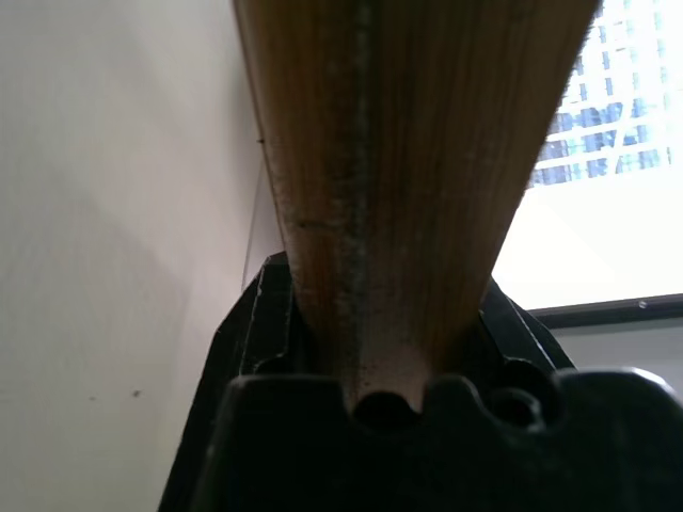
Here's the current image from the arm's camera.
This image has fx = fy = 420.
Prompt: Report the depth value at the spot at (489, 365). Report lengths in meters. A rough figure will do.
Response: That's 0.07 meters.

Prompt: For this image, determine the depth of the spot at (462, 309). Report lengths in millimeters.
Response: Close to 66 millimeters.

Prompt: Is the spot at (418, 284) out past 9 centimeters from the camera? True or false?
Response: false

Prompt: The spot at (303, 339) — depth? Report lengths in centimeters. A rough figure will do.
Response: The camera is 7 centimeters from the spot at (303, 339).

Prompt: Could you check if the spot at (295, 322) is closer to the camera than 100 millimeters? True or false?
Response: true

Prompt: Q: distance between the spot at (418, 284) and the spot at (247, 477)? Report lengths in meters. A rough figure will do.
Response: It comes to 0.03 meters.

